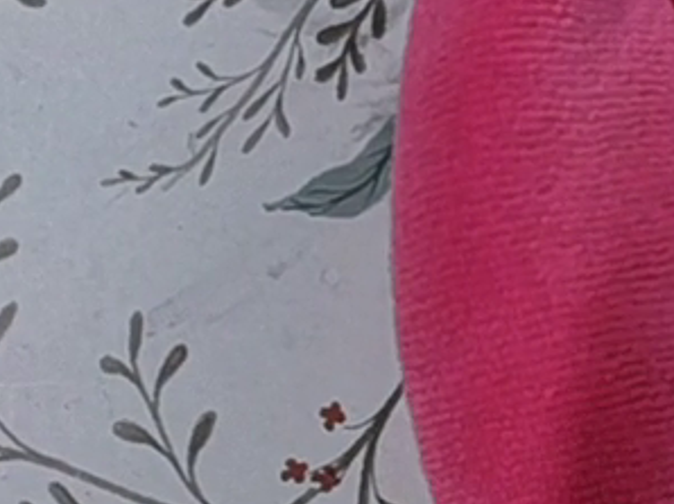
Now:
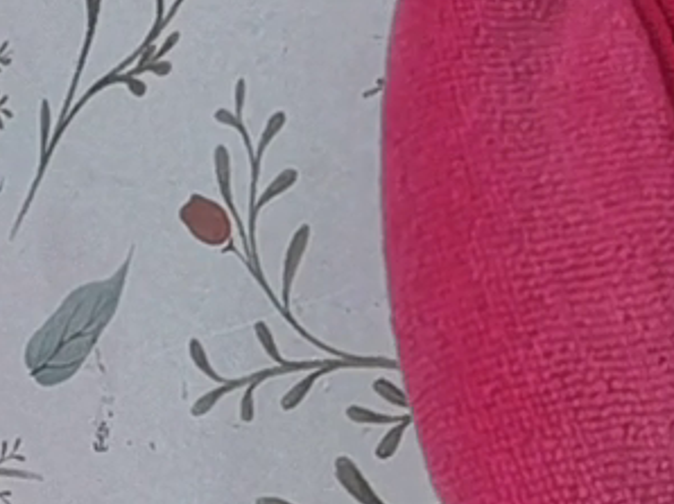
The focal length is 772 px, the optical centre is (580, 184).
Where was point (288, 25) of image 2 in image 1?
[50, 83]
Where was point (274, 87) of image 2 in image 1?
[19, 145]
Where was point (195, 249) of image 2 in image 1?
out of view
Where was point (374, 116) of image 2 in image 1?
[106, 208]
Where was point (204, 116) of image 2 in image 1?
out of view
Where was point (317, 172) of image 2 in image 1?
[38, 251]
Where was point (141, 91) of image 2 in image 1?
out of view
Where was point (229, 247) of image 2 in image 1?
out of view
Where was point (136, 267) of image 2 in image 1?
out of view
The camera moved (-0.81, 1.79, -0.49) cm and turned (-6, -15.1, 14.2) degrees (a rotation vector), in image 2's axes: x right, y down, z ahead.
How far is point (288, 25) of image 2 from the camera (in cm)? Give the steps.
Match in image 1: (50, 83)
Lens distortion: too large to triangulate
Estimated depth ~ 12.9 cm
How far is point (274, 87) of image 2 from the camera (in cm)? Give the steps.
Match in image 1: (19, 145)
Lens distortion: too large to triangulate
Estimated depth ~ 12.6 cm
